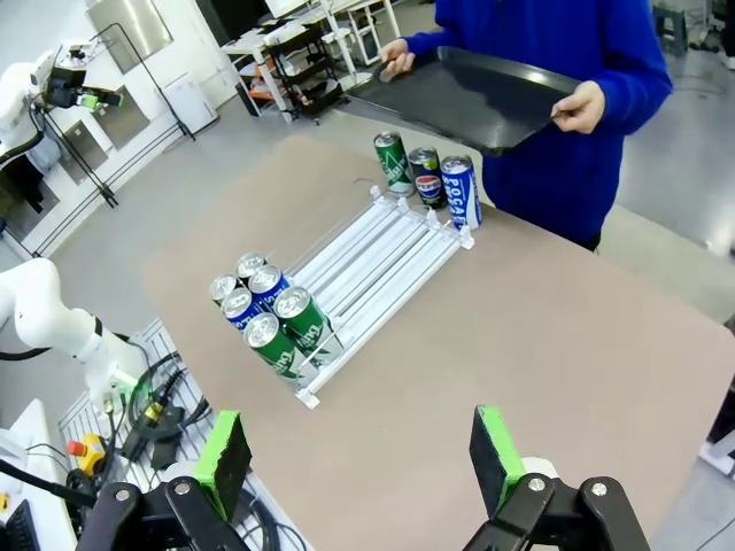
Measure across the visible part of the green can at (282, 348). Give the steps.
Physical size: about 4.5 cm
Endpoints: (268, 363), (292, 339)
Apparent size = sqrt((292 - 268)^2 + (363 - 339)^2) = 34 px
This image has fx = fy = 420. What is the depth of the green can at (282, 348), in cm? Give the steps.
Depth = focal length * physical size / apparent size = 420 * 4.5 / 34 = 55.6 cm
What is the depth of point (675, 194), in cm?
163.3
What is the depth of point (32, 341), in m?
0.634
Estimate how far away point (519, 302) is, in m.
0.591
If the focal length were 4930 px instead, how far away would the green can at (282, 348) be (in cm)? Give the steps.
Depth = focal length * physical size / apparent size = 4930 * 4.5 / 34 = 652.5 cm
